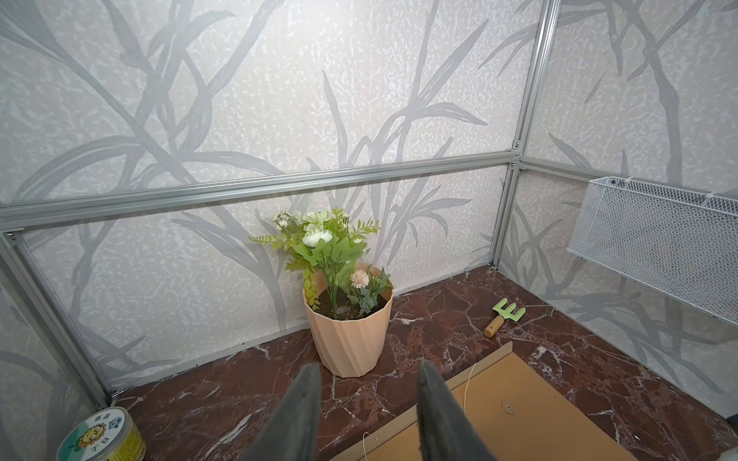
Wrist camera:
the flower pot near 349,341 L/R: Left
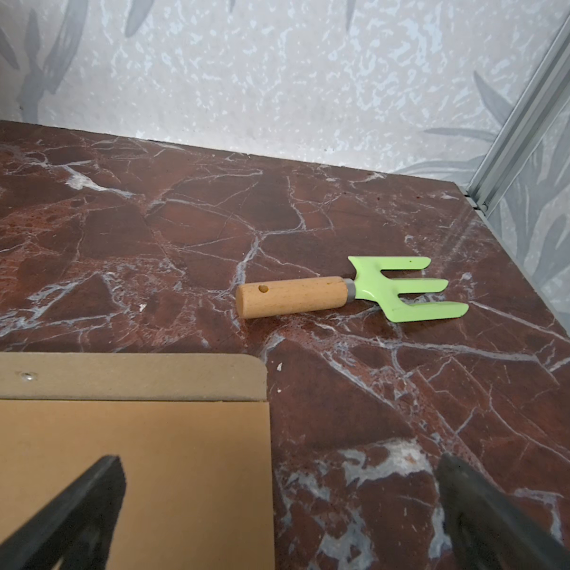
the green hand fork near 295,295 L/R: Right
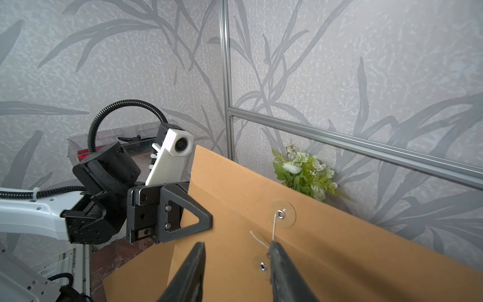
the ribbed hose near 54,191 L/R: Left
